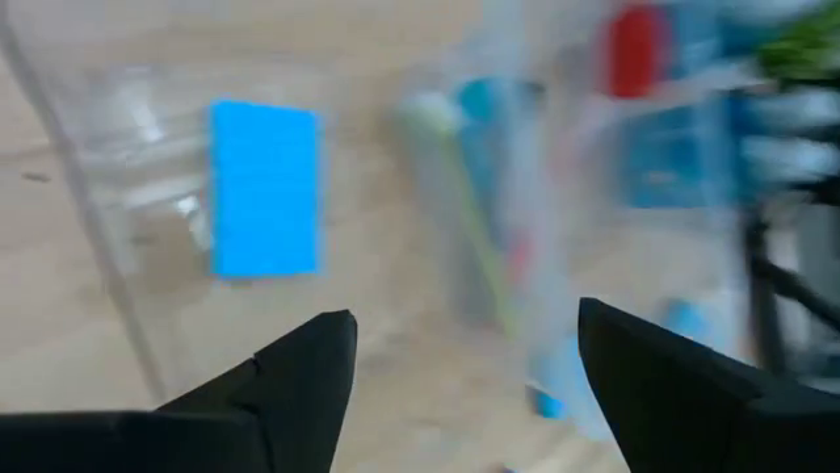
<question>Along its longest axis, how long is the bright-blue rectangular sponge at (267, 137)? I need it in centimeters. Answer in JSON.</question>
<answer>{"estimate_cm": 10.3}</answer>
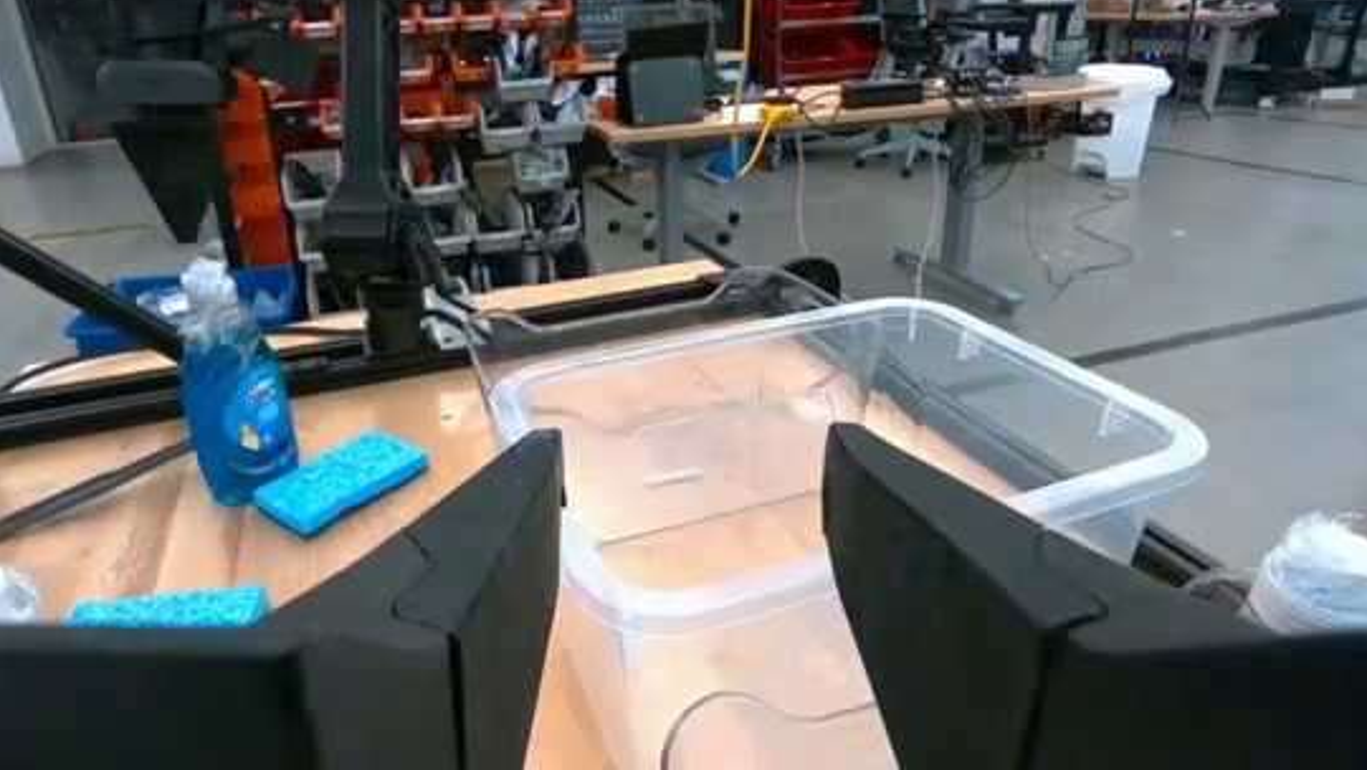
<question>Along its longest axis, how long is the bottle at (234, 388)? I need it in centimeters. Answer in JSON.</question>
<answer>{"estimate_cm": 15.9}</answer>
